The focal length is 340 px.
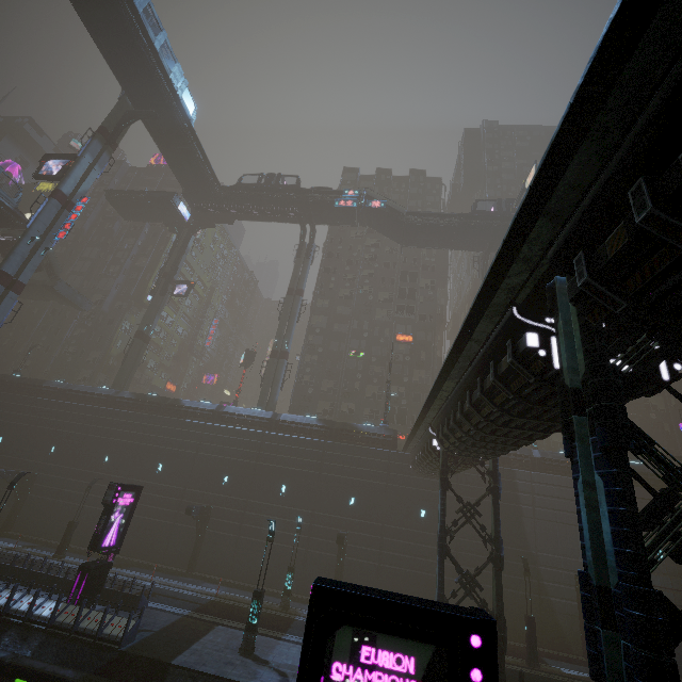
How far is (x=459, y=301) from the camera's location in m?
67.8

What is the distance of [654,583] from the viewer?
993 inches

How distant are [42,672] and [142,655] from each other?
10.9 ft

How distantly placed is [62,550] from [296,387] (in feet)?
86.2

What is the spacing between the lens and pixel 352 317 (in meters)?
48.7

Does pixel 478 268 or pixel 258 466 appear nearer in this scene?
pixel 258 466

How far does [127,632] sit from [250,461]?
16804 millimetres

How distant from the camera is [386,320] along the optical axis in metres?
49.8

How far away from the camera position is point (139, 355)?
1674 inches

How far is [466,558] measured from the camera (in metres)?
26.9

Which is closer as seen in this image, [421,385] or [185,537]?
[185,537]

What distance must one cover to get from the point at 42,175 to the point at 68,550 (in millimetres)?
33699

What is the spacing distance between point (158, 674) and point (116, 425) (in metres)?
25.8

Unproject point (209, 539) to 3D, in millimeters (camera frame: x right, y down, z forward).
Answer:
(-11198, 16911, 29016)

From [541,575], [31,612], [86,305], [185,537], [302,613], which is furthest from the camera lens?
[86,305]

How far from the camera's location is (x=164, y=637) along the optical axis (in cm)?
1616

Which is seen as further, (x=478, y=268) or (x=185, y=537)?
(x=478, y=268)

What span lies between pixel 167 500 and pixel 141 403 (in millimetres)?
10600

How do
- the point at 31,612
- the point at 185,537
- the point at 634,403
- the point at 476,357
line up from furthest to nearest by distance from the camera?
the point at 634,403 > the point at 185,537 > the point at 31,612 > the point at 476,357

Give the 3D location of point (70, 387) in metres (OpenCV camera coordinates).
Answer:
(-29.56, 5.07, 37.31)

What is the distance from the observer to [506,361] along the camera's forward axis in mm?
8602

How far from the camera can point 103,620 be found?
591 inches

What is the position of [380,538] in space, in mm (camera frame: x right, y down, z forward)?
(3283, 16240, 28016)
